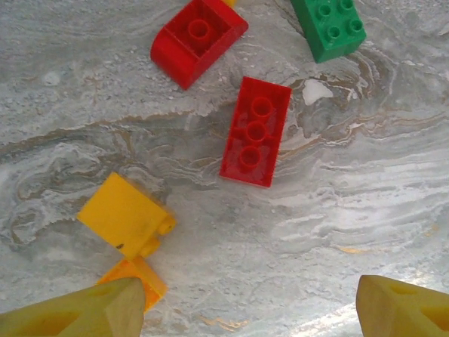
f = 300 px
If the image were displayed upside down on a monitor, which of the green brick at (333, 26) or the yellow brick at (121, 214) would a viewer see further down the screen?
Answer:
the green brick
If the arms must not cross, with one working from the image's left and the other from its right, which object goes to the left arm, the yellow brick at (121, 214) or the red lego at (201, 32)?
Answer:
the yellow brick
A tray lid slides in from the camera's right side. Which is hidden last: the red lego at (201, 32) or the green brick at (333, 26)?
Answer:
the red lego
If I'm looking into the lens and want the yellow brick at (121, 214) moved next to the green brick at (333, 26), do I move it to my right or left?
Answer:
left
